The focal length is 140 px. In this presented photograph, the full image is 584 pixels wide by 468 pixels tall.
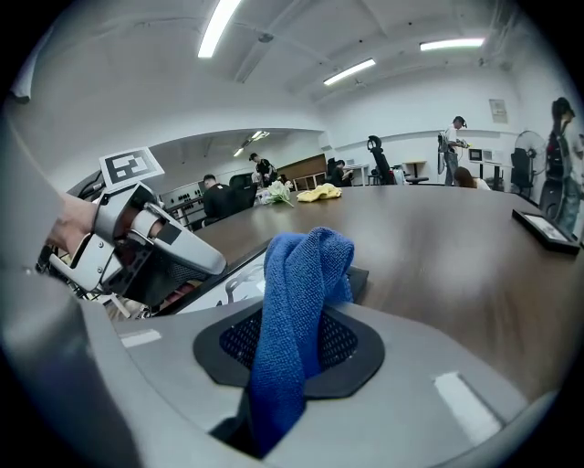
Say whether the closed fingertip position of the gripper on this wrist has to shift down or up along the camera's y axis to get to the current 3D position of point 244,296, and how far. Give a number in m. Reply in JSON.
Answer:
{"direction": "down", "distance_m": 0.021}

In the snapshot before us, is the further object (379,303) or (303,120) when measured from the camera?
(303,120)

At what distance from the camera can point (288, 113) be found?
303.2 cm

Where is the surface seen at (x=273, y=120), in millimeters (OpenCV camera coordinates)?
(-478, -2625, 2810)

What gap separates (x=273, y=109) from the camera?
274.0cm

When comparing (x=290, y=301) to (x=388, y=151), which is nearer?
(x=290, y=301)

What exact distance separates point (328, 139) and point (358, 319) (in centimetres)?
511.9

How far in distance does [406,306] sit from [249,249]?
260 mm

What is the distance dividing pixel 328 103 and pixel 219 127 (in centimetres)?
347.5

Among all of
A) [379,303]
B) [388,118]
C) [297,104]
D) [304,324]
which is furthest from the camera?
[297,104]

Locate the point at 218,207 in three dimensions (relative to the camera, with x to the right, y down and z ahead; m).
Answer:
(-0.868, -0.256, 1.483)

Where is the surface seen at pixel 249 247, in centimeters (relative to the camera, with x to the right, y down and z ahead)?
(-9.0, 3.8, 27.8)

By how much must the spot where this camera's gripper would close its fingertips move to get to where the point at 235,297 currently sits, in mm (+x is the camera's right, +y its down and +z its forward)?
(-57, 23, 31)

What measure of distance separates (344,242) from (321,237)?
1.7cm

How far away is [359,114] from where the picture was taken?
300.7cm

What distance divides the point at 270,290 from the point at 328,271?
3.9 centimetres

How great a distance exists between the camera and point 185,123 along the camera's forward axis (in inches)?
67.99

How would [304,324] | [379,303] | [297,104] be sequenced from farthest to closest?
[297,104]
[379,303]
[304,324]

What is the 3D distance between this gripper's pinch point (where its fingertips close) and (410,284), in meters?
0.12

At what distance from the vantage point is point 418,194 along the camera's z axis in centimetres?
33.0

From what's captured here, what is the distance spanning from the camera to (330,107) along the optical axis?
3422mm

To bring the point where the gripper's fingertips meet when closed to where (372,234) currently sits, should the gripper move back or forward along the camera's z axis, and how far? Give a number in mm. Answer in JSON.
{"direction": "forward", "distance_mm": 99}

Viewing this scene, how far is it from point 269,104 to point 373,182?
350.9 centimetres

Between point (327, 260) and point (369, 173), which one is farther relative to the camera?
point (369, 173)

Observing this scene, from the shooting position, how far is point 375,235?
0.663 ft

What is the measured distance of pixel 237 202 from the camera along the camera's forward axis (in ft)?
4.89

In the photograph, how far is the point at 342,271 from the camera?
0.09m
